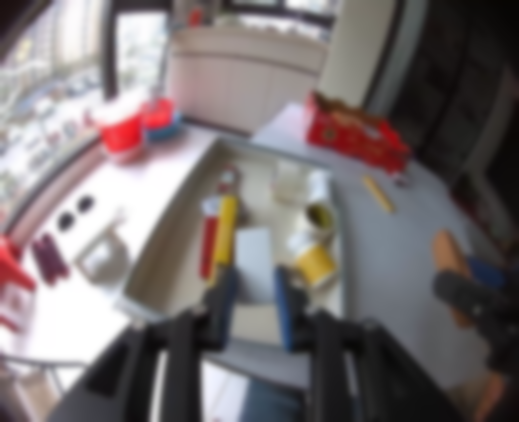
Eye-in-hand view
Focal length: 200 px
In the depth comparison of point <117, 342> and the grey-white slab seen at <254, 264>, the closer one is point <117, 342>.
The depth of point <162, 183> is 102.6 cm.
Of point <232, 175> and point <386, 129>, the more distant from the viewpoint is point <386, 129>.
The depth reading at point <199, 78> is 115.0 cm.
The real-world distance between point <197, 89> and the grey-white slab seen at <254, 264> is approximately 156.6 cm.
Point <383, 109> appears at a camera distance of 74.0 cm.
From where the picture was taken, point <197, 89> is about 122.2 cm away.
